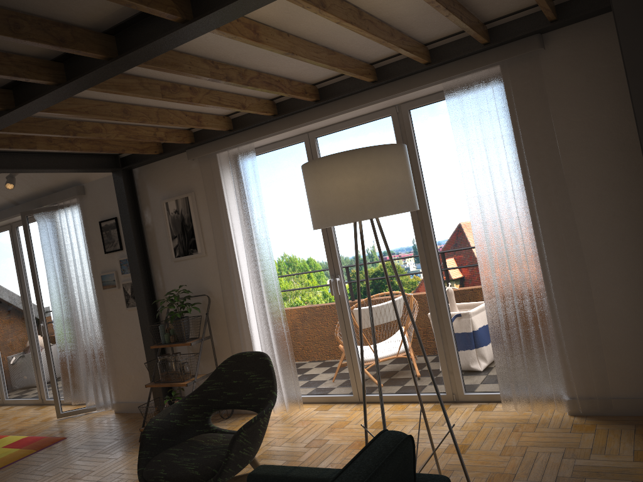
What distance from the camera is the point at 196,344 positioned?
509 cm

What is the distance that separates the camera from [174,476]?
2588 mm

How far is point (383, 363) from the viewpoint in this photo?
4391 millimetres

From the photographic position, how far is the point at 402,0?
2825 millimetres

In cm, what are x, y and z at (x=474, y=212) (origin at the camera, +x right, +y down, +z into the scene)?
(101, -3, 368)

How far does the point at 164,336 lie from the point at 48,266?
1.92m

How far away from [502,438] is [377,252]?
160cm

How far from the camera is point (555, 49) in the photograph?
3384 mm

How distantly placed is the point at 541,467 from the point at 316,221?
1842 mm

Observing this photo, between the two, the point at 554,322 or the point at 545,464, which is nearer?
the point at 545,464

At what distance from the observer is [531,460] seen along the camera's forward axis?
3.00 metres

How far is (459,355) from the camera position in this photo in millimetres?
4072

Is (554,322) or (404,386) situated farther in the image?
(404,386)

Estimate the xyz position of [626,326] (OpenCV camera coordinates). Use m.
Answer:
(1.81, 0.64, 3.30)

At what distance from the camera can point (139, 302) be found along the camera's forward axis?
518cm

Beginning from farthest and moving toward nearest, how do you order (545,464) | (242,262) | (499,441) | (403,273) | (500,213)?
(242,262) > (403,273) > (500,213) > (499,441) > (545,464)

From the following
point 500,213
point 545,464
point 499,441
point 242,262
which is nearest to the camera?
point 545,464

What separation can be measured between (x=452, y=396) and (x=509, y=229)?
140 centimetres

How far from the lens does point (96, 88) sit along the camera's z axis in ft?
9.49

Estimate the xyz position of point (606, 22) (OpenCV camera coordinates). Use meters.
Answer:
(1.66, -1.13, 3.24)

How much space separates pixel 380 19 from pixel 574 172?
1.50 m

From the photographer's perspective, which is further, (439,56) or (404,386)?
(404,386)

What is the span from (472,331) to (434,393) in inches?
23.3
